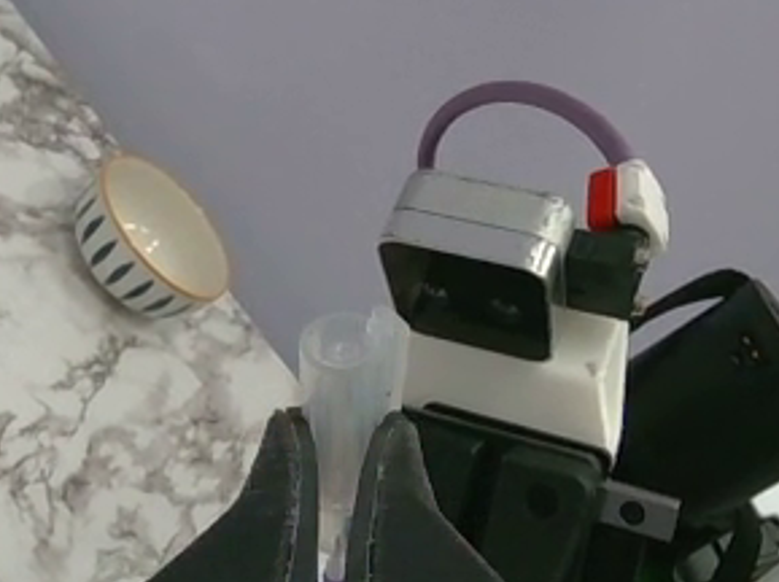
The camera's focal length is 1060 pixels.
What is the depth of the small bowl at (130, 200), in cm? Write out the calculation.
Real span ≈ 9.9 cm
Edge pixels: (95, 182), (202, 304)
Apparent span = √((202 − 95)² + (304 − 182)²) = 162 px
Depth = focal length × real span ÷ apparent span = 1060 × 9.9 ÷ 162 = 64.8 cm
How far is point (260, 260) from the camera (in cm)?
87.3
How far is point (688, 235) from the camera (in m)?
0.81
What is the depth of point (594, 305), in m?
0.25
